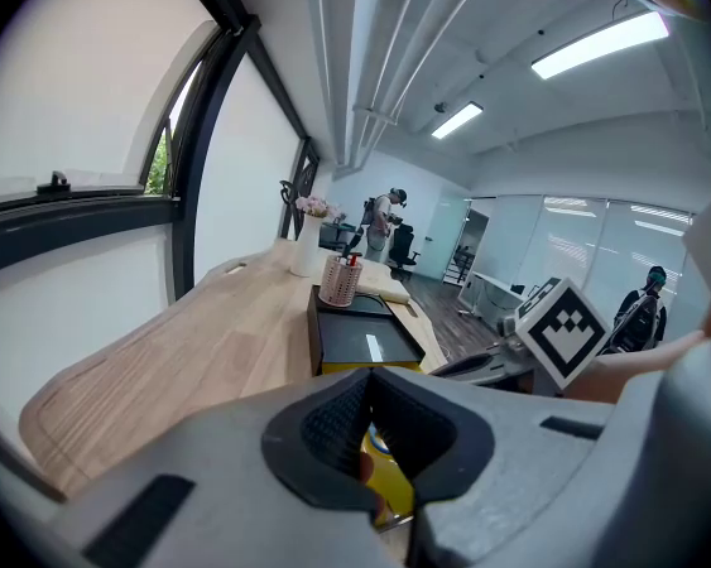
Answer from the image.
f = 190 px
Operator: Work out whether pixel (466, 109) or pixel (447, 133) is the more distant one.
Robot: pixel (447, 133)
Operator: Distance of pixel (491, 217) from the lens? Give it in feet.
Robot: 10.7
Operator: What depth would a depth sensor at the camera report for pixel (529, 189)? Give it in feet.
Robot: 7.7
